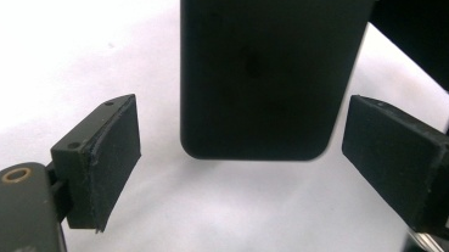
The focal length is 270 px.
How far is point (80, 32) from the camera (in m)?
0.190
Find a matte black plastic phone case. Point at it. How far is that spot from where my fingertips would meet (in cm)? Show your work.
Where the fingertips would meet: at (237, 110), depth: about 11.2 cm
Matte black plastic phone case: at (275, 12), depth: about 10.4 cm
Forward = object depth - fingertip depth = 10.4 - 11.2 = -0.8 cm
Right of the fingertips: about 1.4 cm
Down from the fingertips: about -3.9 cm
Distance = sqrt(forward^2 + right^2 + down^2) = sqrt((-0.8)^2 + 1.4^2 + (-3.9)^2) = 4.2 cm
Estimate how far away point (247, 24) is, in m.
0.105
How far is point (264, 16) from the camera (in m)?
0.104
